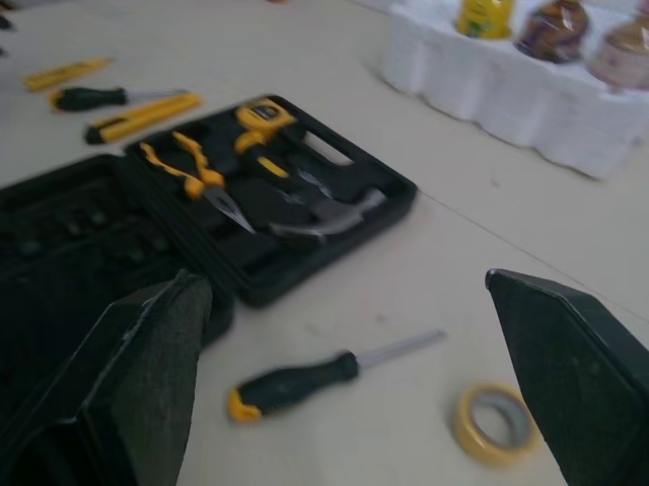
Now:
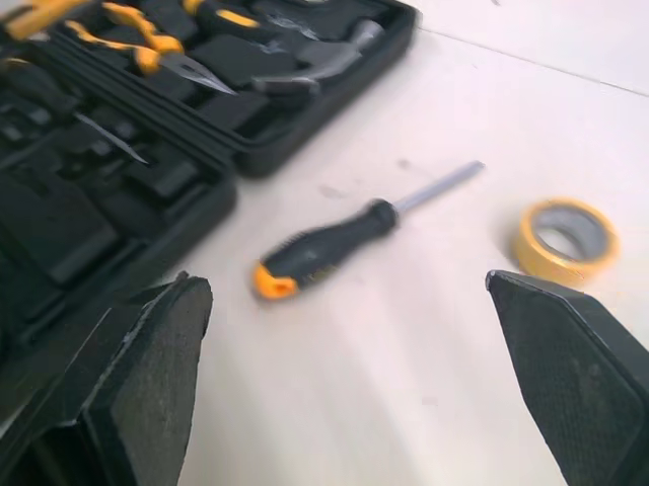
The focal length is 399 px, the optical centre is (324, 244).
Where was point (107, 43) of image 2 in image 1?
[167, 167]
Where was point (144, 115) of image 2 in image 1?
[177, 237]
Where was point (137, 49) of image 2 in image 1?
[188, 177]
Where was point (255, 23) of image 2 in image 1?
[285, 174]
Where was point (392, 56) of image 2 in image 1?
[390, 222]
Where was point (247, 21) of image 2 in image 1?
[280, 171]
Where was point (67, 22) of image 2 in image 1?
[141, 144]
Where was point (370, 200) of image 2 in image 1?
[340, 350]
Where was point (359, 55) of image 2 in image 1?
[361, 219]
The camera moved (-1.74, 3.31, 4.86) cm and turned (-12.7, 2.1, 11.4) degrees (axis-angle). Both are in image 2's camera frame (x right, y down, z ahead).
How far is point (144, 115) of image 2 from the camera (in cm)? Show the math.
Same point in image 1: (177, 237)
Lens distortion: small
Corrected for the turn = (177, 237) rotated by (12.7, -2.1, -11.4) degrees = (150, 179)
Parallax in y = 179 - 115 = 64 px
Pixels from centre = 179 - 244 = -65 px
Depth = (focal length * move down - pixels from centre * move ahead) / parallax = (399 * 3.31 - (-65) * 4.86) / 64 = (1320.69 - (-315.9)) / 64 = 1636.59 / 64 = 25.6 cm
